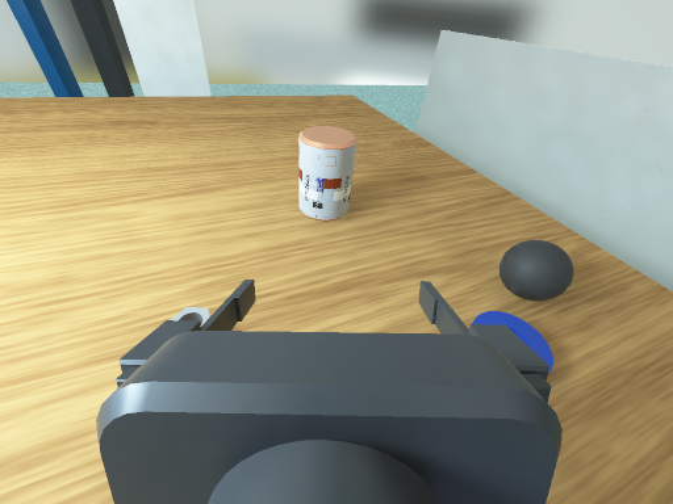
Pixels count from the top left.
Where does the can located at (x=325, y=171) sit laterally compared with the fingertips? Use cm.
Left 1.9 cm

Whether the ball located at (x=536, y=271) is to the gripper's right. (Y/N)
Y

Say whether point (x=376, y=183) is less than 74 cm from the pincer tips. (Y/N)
Y

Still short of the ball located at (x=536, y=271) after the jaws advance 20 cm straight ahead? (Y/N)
N

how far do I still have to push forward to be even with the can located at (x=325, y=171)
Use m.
0.211 m

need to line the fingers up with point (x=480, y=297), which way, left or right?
Right

